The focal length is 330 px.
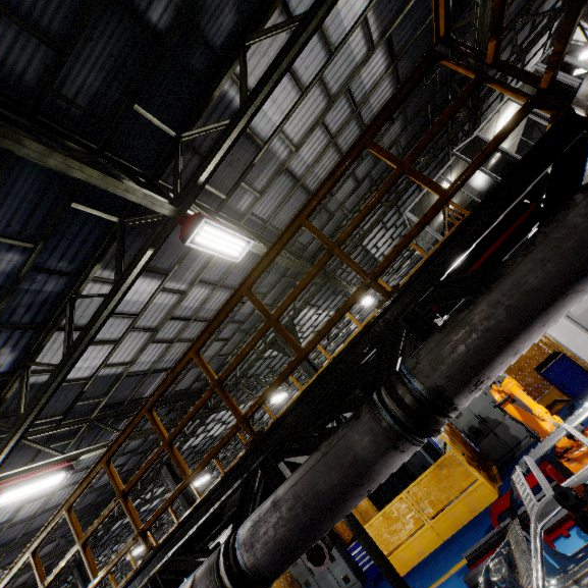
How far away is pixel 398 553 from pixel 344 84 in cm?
1269

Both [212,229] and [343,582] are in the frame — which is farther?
[343,582]

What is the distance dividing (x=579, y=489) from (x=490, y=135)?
38.3ft

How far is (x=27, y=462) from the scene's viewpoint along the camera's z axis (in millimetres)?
9726

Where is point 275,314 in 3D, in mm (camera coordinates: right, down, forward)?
(-192, 209, 3442)

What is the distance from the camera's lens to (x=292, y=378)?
756cm

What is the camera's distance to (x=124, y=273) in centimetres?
596

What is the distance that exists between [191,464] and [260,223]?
19555 millimetres

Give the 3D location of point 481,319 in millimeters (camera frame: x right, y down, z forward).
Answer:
(1231, 164, 2113)

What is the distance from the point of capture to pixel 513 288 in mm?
2055

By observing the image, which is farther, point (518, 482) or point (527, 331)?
point (518, 482)

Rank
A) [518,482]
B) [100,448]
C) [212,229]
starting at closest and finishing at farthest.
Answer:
1. [518,482]
2. [212,229]
3. [100,448]

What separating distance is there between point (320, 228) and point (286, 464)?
367 inches

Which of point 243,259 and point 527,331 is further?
point 243,259

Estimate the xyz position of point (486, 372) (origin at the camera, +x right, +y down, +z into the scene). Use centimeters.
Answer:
(126, 51, 210)

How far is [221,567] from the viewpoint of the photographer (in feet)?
9.03

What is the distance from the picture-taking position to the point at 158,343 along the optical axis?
32.8 feet

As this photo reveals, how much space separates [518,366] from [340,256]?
33.0 feet

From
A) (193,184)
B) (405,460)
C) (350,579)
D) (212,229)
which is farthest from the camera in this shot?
(350,579)

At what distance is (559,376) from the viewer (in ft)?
29.8

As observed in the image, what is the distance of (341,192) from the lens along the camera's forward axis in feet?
36.0

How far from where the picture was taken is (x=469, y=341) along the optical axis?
2.12m

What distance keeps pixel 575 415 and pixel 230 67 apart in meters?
7.38
